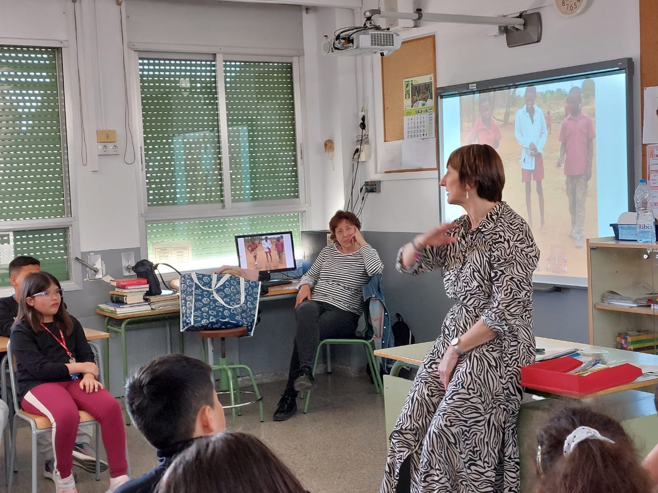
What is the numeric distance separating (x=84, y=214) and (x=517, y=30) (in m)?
3.08

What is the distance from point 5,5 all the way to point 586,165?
377 cm

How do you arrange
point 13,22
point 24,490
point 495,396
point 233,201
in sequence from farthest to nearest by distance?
1. point 233,201
2. point 13,22
3. point 24,490
4. point 495,396

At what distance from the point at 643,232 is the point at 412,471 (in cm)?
186

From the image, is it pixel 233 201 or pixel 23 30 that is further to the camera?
pixel 233 201

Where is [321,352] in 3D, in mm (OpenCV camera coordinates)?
(-61, 833, 6016)

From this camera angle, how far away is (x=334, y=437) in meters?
4.42

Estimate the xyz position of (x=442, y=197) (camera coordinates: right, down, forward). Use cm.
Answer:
(78, -34, 524)

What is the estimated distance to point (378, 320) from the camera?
5.15 m

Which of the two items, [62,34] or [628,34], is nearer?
[628,34]

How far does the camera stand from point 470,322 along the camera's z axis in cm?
265

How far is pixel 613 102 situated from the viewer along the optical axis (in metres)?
4.07

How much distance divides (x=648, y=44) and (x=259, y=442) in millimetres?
3607

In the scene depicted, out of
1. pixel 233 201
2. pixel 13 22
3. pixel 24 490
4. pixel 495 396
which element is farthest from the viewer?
pixel 233 201

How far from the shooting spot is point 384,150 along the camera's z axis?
225 inches

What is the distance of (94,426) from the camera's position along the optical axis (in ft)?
14.1

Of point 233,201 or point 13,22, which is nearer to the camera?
point 13,22

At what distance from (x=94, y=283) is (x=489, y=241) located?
3.43 m

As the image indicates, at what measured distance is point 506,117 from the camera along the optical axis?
4701mm

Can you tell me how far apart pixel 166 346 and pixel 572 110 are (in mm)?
3173

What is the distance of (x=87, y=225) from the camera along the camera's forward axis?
5257 mm

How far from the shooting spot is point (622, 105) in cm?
402

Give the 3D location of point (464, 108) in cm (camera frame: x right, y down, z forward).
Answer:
(89, -90, 499)
